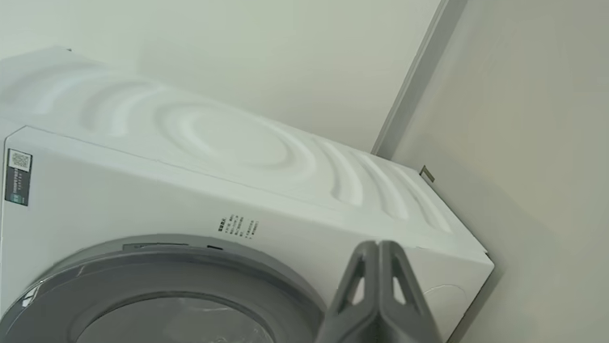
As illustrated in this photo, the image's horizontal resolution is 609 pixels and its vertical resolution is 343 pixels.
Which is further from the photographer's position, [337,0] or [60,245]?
[337,0]

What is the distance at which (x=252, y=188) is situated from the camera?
0.560 meters

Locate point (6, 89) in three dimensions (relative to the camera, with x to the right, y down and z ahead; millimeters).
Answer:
(-382, -102, 588)

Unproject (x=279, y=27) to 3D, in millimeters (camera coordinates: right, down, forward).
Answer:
(-53, -322, 995)

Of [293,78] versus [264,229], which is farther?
[293,78]

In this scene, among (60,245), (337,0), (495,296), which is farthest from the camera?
(337,0)

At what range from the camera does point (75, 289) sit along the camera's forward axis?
498mm

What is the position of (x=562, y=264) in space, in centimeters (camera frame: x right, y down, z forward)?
(36.9, 12.7, 51.0)

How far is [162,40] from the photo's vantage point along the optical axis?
99.2cm

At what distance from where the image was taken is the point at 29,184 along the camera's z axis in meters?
0.485

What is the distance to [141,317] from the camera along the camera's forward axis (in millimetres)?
565

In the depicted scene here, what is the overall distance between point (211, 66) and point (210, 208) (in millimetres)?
589

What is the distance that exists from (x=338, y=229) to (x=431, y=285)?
17.8 centimetres

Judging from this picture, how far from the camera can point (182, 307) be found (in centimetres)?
57.7

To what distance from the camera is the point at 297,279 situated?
0.533 m

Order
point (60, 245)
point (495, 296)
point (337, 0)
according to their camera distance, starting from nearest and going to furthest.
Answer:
point (60, 245) → point (495, 296) → point (337, 0)

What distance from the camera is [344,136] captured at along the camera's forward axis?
3.595ft

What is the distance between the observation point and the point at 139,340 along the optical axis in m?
0.587

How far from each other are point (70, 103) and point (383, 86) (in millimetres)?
696

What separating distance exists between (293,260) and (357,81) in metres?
0.636

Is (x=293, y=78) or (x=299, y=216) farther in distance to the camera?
(x=293, y=78)

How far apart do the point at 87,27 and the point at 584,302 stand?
107.7cm

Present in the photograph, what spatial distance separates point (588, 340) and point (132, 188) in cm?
59.2
